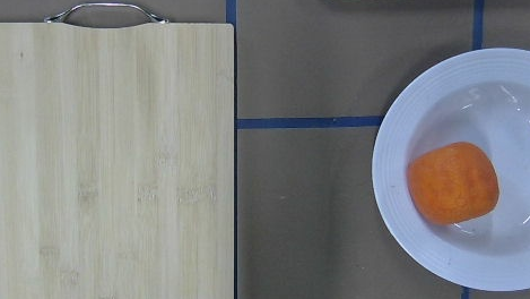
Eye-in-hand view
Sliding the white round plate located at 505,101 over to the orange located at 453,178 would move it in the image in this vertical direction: down.
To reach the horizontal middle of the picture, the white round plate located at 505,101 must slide left.
